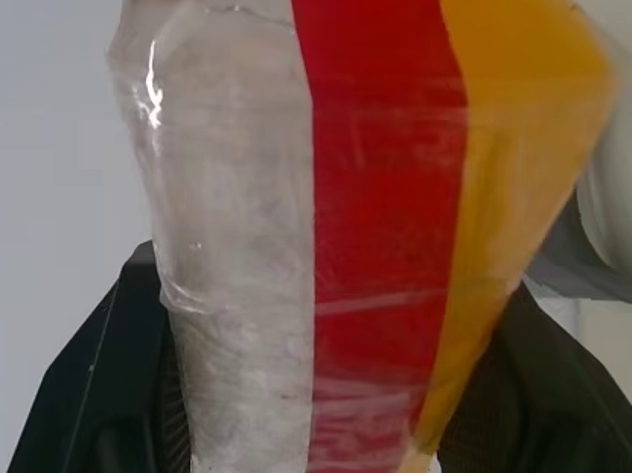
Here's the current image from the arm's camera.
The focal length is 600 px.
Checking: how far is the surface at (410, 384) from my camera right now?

approximately 0.068 meters

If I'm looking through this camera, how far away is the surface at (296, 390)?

approximately 0.067 meters

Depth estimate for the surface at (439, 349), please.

approximately 0.066 meters

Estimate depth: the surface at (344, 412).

approximately 0.069 meters

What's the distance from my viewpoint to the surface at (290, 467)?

approximately 0.076 meters

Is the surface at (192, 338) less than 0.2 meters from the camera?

yep

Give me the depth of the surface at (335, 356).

approximately 0.064 meters

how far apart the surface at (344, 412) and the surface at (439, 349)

approximately 0.013 meters

